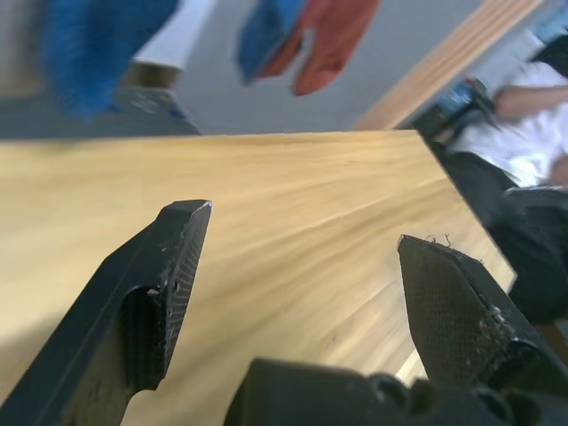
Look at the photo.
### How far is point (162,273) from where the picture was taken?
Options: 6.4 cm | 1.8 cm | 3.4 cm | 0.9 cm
6.4 cm

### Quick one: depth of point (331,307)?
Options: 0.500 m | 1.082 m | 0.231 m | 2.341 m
0.231 m

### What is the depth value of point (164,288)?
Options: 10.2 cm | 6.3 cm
6.3 cm

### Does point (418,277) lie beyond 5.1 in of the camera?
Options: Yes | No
No

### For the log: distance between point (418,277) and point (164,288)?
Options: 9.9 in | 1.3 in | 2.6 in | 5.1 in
2.6 in

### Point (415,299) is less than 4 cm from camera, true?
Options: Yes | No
No

